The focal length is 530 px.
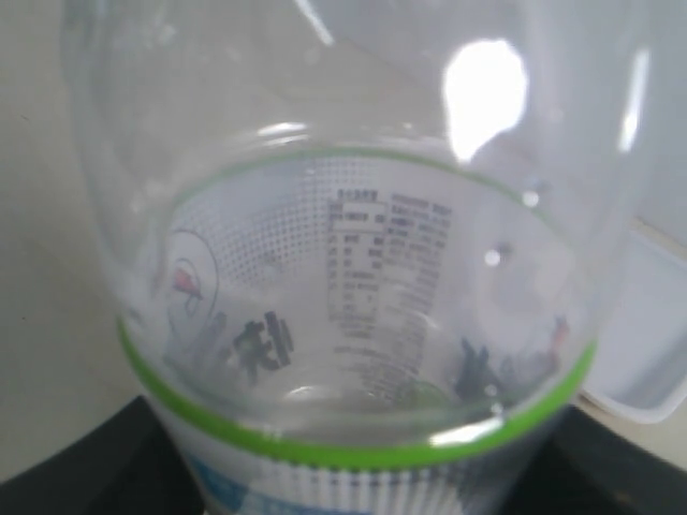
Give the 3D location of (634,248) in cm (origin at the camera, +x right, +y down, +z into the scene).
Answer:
(20.3, 0.8, 37.1)

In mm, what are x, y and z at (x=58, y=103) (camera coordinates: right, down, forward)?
(-184, -86, 347)

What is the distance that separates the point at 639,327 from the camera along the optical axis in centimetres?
29.9

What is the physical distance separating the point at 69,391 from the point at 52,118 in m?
0.206

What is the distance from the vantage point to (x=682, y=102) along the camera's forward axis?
351 mm

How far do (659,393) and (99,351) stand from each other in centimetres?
25.7

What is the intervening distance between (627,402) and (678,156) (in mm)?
201

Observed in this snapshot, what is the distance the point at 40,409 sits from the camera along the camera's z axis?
0.184 meters

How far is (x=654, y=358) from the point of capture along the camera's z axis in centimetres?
28.0

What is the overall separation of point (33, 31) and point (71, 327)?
0.319m

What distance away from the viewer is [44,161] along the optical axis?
295 mm

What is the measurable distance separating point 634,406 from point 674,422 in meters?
0.019

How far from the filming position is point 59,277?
23.3 cm

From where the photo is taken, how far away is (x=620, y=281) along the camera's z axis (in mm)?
333

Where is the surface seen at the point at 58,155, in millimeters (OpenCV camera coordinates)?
(-161, -46, 303)

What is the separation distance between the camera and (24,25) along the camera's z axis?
1.407 feet

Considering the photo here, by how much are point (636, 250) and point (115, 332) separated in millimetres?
333

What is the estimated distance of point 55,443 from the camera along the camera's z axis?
176 mm
